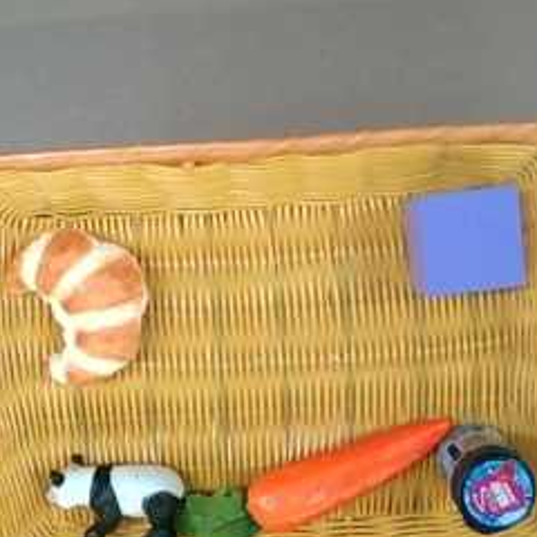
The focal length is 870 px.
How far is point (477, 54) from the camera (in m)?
0.572
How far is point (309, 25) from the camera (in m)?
0.571
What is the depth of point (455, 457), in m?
0.544
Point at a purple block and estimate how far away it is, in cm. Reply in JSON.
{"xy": [466, 233], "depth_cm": 51.8}
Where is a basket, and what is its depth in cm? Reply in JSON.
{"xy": [291, 341], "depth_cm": 58.5}
